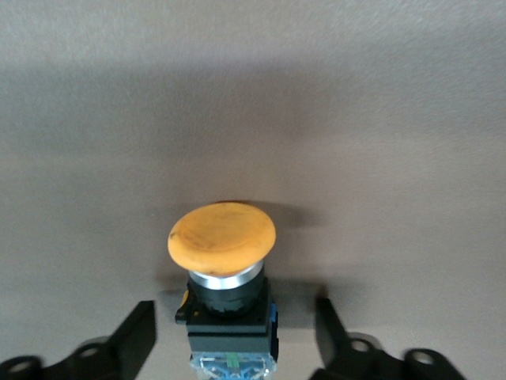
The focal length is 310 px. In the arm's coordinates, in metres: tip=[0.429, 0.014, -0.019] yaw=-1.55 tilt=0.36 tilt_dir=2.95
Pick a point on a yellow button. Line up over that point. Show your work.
Yellow button: pixel (222, 237)
Going straight down, the gripper lands at: (236, 309)
Error right in the image ~ 0.001 m
Error up in the image ~ 0.067 m
Image right, in the arm's axes = (cos(yaw), sin(yaw)) = (cos(-1.55), sin(-1.55)) = (0.021, -1.000)
Image up, in the arm's axes = (-sin(yaw), cos(yaw)) = (1.000, 0.021)
Move = error right * image right + error up * image up = 0.001 * (0.021, -1.000) + 0.067 * (1.000, 0.021) = (0.067, 0.000) m
New position = tip + move = (0.429, 0.014) + (0.067, 0.000) = (0.496, 0.014) m
Length of the move = sqrt(0.067**2 + 0.000**2) = 0.067 m
Lined up before moving (within 0.02 m)? 0.067 >= 0.02, so no
